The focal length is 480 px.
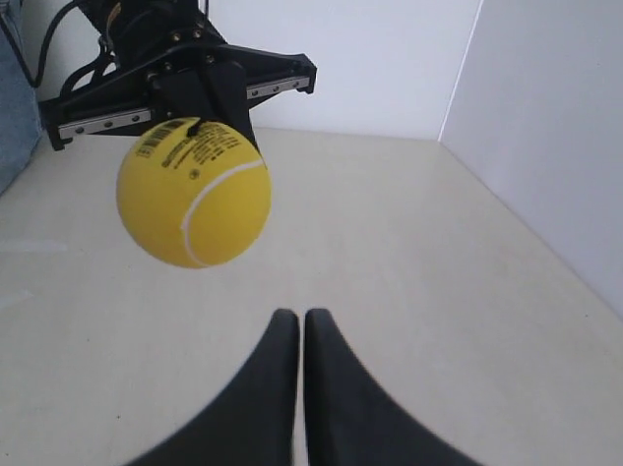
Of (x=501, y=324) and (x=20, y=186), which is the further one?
(x=20, y=186)

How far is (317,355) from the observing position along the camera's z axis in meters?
0.093

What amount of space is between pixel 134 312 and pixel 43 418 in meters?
0.117

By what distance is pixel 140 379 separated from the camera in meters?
0.380

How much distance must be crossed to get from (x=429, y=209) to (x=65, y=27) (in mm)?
630

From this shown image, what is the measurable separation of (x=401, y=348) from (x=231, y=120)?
0.932ft

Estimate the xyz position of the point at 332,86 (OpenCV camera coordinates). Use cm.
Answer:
(3.8, -27.2, 88.7)

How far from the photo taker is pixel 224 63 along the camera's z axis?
26.1 cm

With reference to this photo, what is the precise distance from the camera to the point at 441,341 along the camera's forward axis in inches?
18.45

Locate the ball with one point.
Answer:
(194,194)

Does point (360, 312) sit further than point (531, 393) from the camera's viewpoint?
Yes

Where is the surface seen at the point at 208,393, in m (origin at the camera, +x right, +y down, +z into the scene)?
(-0.079, 0.123, 0.379)

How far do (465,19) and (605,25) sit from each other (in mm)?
316

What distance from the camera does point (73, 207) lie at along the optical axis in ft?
1.884

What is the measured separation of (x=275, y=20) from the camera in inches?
31.95

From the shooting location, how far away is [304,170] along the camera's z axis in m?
0.765

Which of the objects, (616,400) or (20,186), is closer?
(616,400)

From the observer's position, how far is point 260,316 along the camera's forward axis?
462 millimetres
